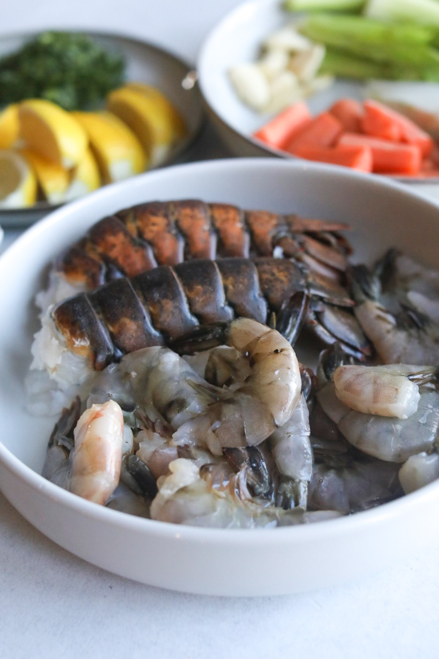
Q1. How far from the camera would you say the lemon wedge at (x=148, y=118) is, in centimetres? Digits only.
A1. 57

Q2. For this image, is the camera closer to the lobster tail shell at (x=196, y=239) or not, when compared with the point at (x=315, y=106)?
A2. Yes

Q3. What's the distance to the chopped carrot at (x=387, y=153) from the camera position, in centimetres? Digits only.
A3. 56

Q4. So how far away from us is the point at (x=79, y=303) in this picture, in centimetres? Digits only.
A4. 44

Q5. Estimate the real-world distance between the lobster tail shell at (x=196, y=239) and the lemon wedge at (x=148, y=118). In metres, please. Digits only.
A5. 0.13

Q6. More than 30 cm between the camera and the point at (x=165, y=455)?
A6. Yes

